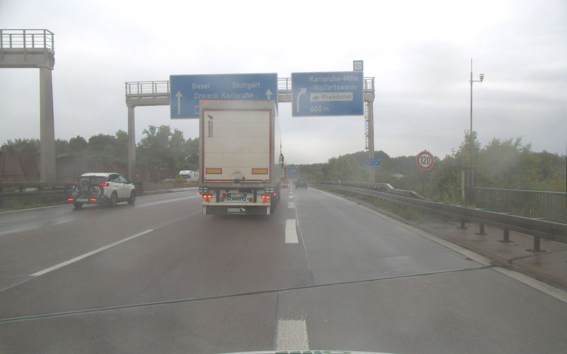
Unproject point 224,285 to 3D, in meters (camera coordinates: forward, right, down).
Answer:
(6.66, -0.89, 1.48)

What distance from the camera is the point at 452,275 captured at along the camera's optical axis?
24.0 ft

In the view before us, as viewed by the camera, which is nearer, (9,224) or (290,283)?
(290,283)

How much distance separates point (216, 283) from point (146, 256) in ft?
8.80

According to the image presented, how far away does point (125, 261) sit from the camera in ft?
27.7

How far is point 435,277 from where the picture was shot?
282 inches

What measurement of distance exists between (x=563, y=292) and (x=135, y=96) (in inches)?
1511

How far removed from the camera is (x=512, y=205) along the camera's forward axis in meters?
12.4

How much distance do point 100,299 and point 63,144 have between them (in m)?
15.2

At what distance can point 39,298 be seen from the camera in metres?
5.87

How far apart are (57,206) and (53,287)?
18.8m

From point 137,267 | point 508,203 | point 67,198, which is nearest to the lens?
point 137,267

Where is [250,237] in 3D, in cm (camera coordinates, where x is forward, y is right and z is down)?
(1183, -92, 150)

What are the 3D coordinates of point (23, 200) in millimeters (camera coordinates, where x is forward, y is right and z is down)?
(21672, -12037, 1131)

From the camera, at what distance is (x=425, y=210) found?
17.1m

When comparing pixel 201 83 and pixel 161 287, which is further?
pixel 201 83

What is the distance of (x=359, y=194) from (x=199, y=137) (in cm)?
2117

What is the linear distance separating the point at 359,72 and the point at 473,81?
2340 cm

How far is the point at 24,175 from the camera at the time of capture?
5980 cm

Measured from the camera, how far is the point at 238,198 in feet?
50.5

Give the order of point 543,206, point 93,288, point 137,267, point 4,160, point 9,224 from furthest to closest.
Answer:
point 4,160 → point 9,224 → point 543,206 → point 137,267 → point 93,288

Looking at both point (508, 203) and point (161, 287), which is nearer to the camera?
point (161, 287)

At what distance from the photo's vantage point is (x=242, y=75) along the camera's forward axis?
39.7 meters
